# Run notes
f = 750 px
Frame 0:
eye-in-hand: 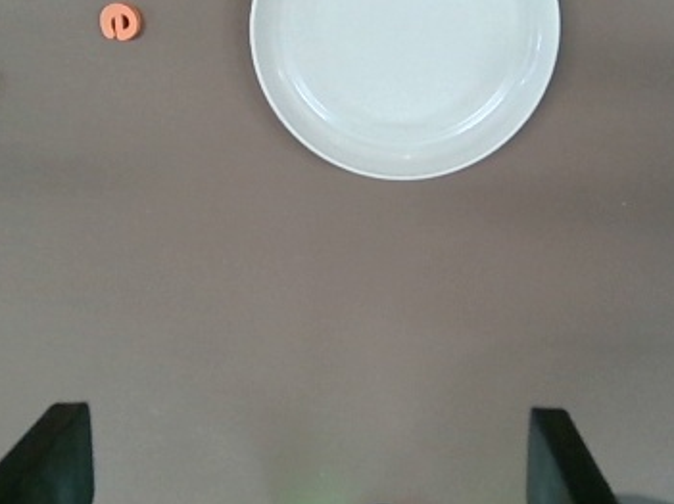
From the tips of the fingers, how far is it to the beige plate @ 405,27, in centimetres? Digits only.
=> 36
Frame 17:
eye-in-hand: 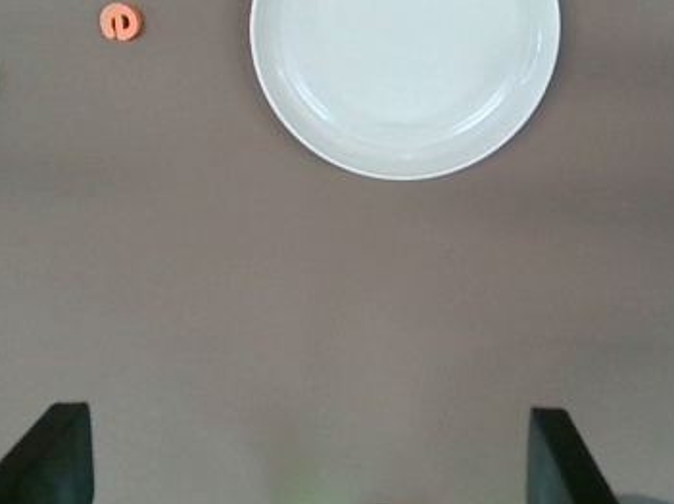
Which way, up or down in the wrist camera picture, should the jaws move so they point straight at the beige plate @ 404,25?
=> up
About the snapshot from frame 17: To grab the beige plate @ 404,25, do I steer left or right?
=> right
